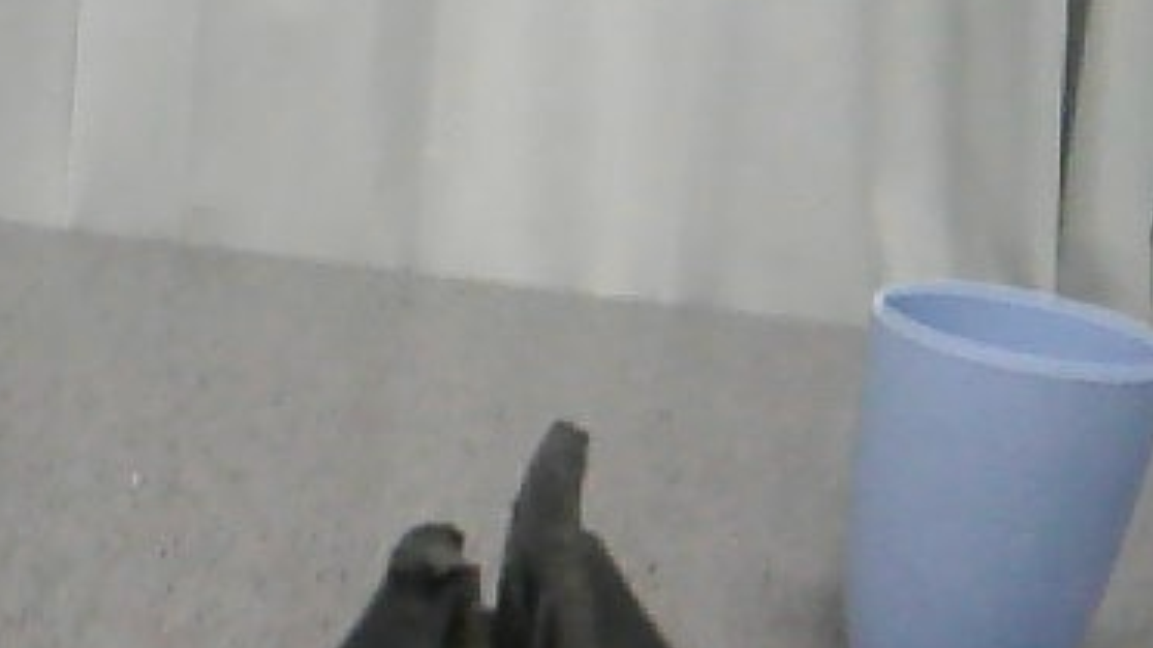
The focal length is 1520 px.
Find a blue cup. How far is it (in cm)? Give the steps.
Location: (1005, 398)
Edges: (854, 476), (1120, 547)
Size in pixels = √((1120 - 854)² + (547 - 476)²) = 275 px
Actual size ≈ 6.8 cm
Depth = focal length × actual size / size in pixels = 1520 × 6.8 / 275 = 37.6 cm
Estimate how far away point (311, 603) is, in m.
0.436
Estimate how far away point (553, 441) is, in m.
0.157
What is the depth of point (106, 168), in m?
0.798
